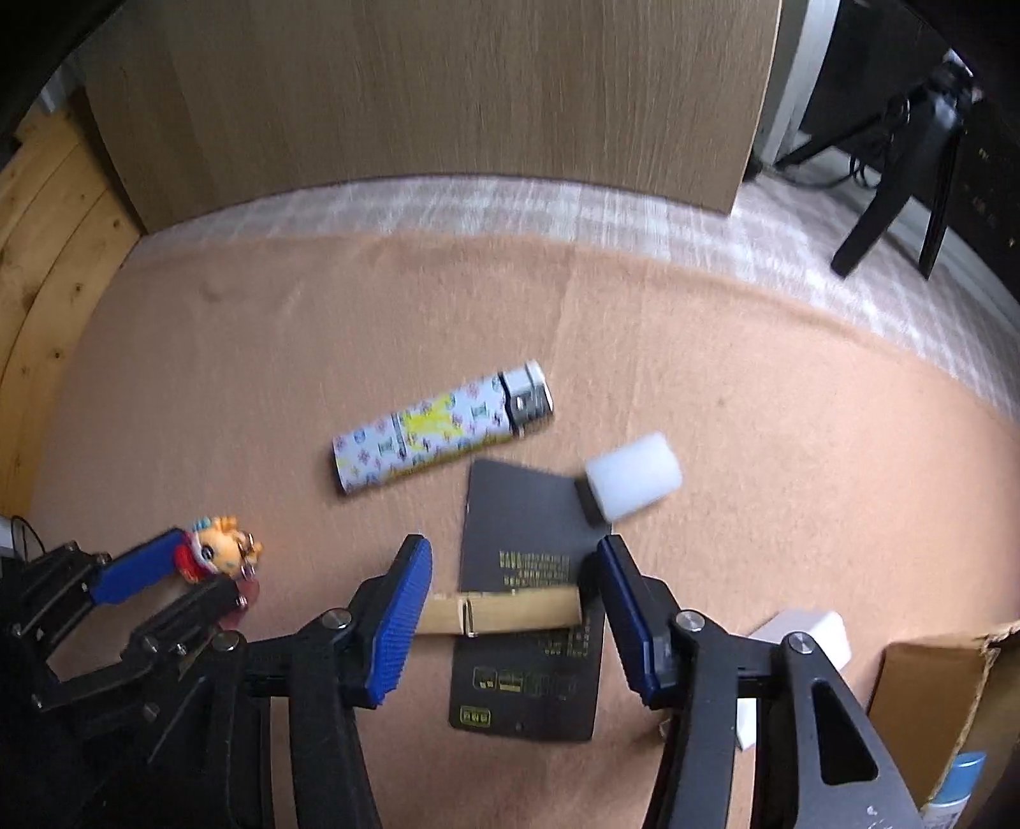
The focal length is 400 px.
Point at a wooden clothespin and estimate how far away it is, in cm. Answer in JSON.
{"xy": [510, 612], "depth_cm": 11.3}
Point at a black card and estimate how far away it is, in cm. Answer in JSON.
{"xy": [523, 530], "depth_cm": 13.2}
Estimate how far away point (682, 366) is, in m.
0.146
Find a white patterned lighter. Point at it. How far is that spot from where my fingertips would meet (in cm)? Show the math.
Where the fingertips would meet: at (515, 551), depth ≈ 12.9 cm
White patterned lighter: at (440, 430), depth ≈ 13.6 cm
Forward = object depth - fingertip depth = 13.6 - 12.9 = 0.7 cm
Right of the fingertips ≈ -2.6 cm
Down from the fingertips ≈ -4.1 cm
Total distance = √(forward² + right² + down²) = √(0.7² + (-2.6)² + (-4.1)²) = 4.9 cm
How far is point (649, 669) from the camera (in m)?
0.065
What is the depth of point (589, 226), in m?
0.177
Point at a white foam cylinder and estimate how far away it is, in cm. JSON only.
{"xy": [635, 474], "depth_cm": 12.4}
